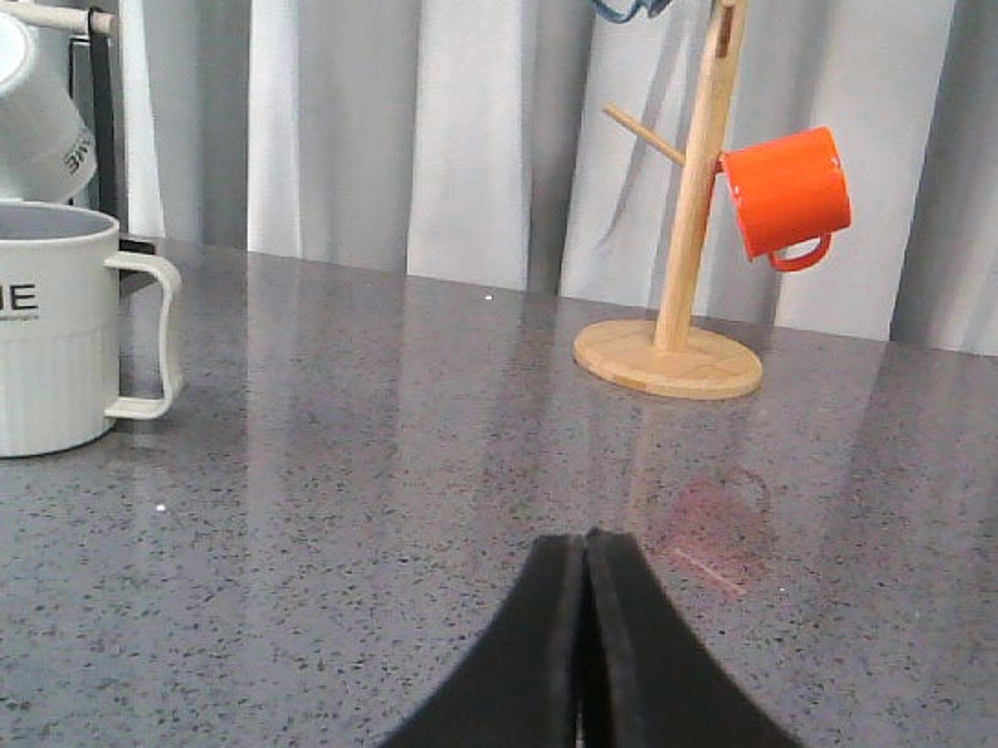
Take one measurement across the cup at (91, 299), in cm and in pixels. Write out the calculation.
Real span ≈ 10.6 cm
Edges: (91, 211), (91, 439)
Apparent span = 439 - 211 = 228 px
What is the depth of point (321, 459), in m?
0.434
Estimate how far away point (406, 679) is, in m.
0.296
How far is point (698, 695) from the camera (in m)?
0.076
